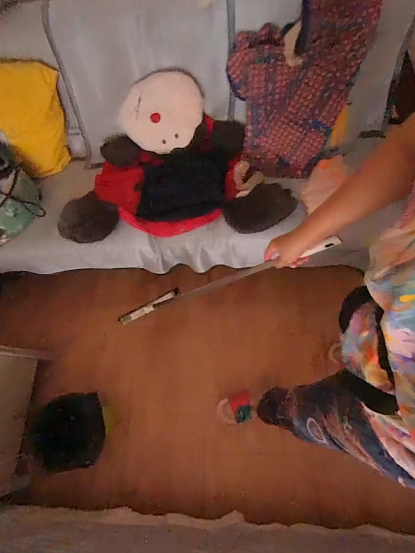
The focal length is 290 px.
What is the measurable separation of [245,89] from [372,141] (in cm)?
53.0

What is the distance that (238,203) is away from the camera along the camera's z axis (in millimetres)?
1004

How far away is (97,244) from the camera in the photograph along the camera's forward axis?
1.11m

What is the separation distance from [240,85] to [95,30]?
1.862 feet

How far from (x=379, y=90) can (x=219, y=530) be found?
1.56m

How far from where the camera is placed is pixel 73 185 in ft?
4.27

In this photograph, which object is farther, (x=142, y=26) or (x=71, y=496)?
(x=71, y=496)

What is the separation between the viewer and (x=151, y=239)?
1.08 metres

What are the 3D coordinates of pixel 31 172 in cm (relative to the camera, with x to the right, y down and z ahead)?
(-78.3, -47.5, 128.5)

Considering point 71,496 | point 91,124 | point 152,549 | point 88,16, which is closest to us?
point 152,549

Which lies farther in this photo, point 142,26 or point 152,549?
point 142,26

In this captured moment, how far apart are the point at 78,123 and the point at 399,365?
1.46m

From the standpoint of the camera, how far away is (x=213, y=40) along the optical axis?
107.3 centimetres

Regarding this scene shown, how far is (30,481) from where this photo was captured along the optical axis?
3.635 ft

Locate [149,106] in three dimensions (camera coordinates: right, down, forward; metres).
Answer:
(-0.224, -0.668, 1.095)

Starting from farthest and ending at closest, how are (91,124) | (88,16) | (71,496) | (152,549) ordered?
(91,124) → (71,496) → (88,16) → (152,549)

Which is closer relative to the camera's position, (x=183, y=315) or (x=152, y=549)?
(x=152, y=549)

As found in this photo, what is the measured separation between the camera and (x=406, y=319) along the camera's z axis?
28.7cm

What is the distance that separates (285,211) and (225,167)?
1.033 feet

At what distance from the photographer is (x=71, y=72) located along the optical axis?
1.14 m

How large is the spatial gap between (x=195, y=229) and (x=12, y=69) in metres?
0.94

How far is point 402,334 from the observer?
0.30 m

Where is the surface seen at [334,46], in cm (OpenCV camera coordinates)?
(39.9, -72.8, 87.3)
